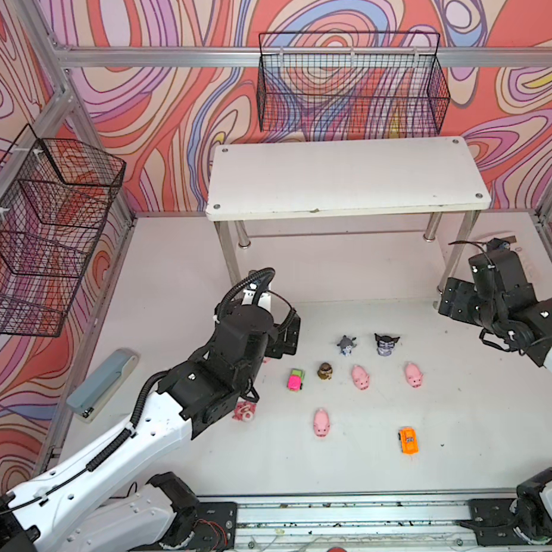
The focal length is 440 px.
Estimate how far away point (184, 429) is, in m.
0.516
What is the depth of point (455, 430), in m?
0.866
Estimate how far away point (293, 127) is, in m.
1.078
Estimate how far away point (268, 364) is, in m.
0.936
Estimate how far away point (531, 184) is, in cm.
121.2
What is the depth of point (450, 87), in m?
0.994
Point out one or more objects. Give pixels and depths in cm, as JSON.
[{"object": "orange toy car", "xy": [407, 436], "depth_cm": 82.4}, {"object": "pink green toy car", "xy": [295, 379], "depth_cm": 89.8}, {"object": "grey stapler", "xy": [106, 380], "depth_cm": 87.0}, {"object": "dark purple figure toy", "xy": [385, 343], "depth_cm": 91.8}, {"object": "grey shark toy", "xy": [346, 345], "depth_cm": 93.7}]
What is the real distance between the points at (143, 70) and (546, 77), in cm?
89.1
